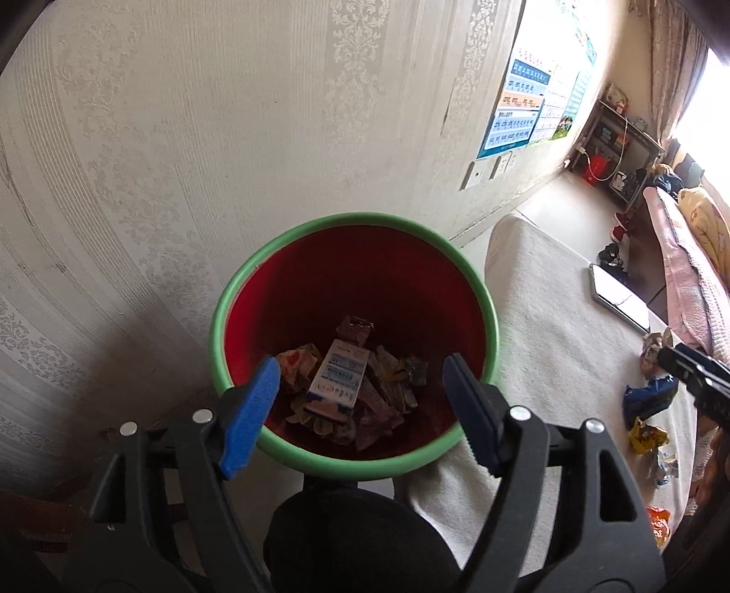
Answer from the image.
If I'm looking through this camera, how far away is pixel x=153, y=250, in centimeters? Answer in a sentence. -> The depth of pixel x=153, y=250 is 24.9 cm.
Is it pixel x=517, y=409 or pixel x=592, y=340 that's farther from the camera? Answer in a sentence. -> Of pixel x=517, y=409 and pixel x=592, y=340, the camera is farther from pixel x=592, y=340.
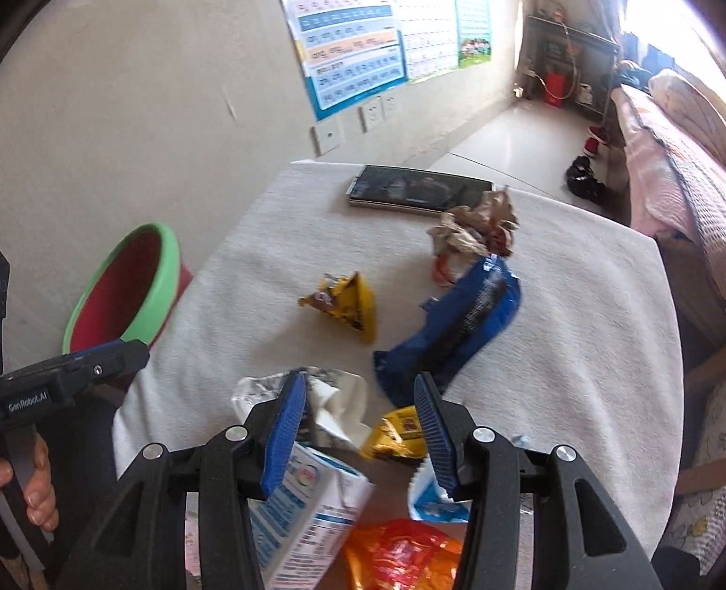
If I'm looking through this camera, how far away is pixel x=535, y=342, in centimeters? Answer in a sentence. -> The depth of pixel x=535, y=342 is 19.9 cm.
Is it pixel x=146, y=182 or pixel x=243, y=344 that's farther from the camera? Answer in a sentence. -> Of pixel x=146, y=182 and pixel x=243, y=344, the camera is farther from pixel x=146, y=182.
